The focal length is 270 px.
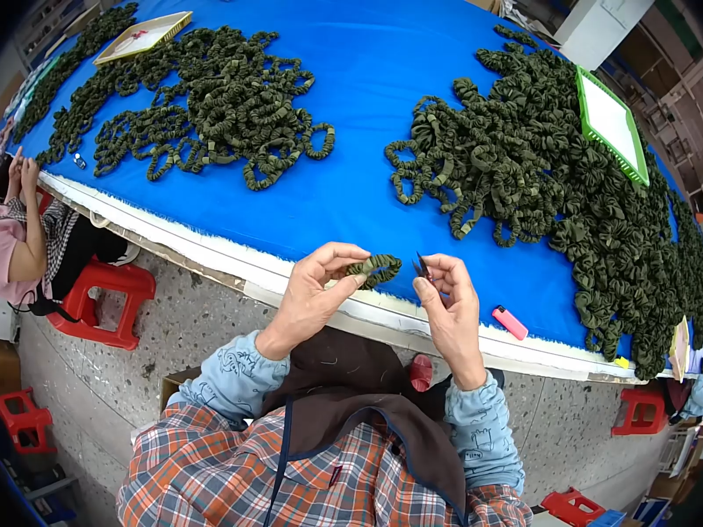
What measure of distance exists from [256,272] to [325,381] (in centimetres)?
25.6

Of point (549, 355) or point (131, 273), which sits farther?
point (131, 273)

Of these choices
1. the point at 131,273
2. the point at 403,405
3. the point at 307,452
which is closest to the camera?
the point at 307,452

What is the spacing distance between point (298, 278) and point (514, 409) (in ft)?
4.865

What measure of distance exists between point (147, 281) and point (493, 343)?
4.543 feet

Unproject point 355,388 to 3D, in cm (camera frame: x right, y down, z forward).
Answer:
(0.7, 25.1, 50.2)

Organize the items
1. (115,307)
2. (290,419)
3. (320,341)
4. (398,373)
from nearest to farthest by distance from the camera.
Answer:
(290,419)
(320,341)
(398,373)
(115,307)

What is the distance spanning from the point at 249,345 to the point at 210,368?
0.081m

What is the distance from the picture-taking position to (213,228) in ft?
1.247

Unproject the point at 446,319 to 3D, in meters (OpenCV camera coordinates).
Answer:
(0.100, 0.059, 0.269)

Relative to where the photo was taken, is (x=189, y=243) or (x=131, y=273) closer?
(x=189, y=243)

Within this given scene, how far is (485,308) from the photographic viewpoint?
390mm

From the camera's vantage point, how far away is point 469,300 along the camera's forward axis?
0.878 ft

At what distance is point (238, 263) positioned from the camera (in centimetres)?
37.1

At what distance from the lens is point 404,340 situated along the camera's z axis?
37.5 centimetres

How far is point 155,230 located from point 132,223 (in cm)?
6.9

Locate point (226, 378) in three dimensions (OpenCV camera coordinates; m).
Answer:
(-0.154, 0.142, 0.286)

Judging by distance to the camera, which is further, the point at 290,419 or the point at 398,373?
the point at 398,373

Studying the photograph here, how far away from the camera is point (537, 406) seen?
1.142 m

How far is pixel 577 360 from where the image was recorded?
1.248 ft

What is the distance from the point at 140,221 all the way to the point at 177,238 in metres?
0.102

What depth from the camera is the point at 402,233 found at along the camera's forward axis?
41.2 centimetres

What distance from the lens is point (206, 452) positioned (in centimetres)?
16.1
